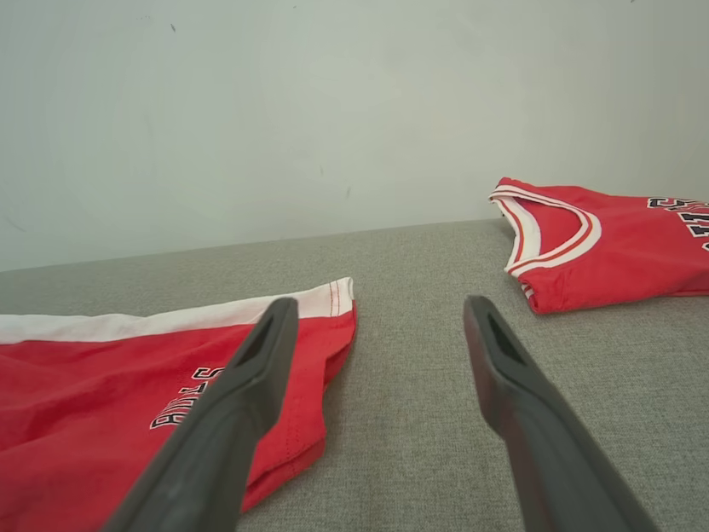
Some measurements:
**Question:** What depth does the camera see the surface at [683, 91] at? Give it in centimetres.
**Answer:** 45.0 cm

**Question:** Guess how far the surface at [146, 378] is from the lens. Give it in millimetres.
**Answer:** 249 mm

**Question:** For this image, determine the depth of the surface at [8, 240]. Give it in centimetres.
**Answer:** 69.7 cm

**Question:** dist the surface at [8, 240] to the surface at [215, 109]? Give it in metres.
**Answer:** 0.430 m

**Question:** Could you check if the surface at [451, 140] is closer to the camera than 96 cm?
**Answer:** Yep

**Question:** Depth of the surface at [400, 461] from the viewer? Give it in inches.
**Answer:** 7.7 in

